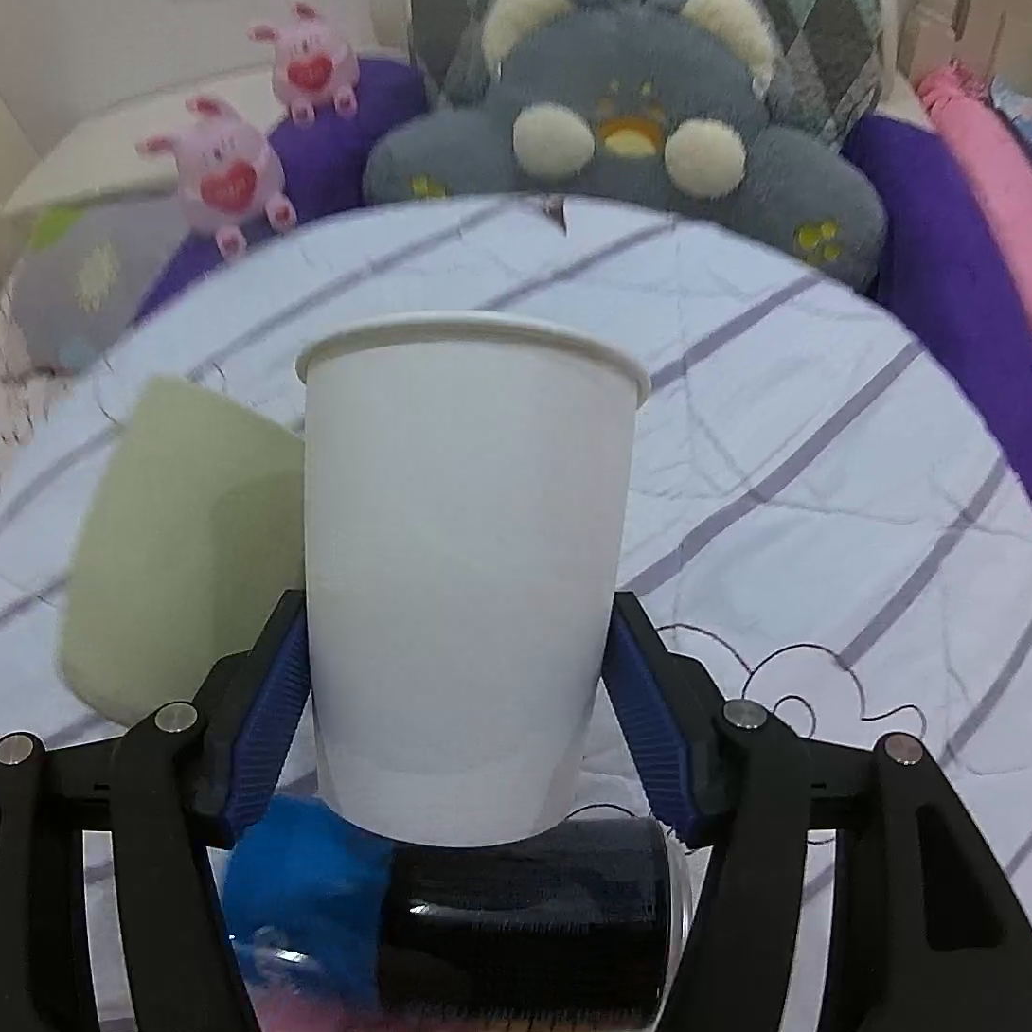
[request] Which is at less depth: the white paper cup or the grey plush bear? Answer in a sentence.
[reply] Between the white paper cup and the grey plush bear, the one closer to the camera is the white paper cup.
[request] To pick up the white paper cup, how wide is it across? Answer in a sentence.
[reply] From the image, the width of the white paper cup is estimated at 54 mm.
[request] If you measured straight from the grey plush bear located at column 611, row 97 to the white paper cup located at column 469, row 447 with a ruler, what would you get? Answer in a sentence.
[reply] The estimated distance from the white paper cup located at column 469, row 447 to the grey plush bear located at column 611, row 97 is 643 mm.
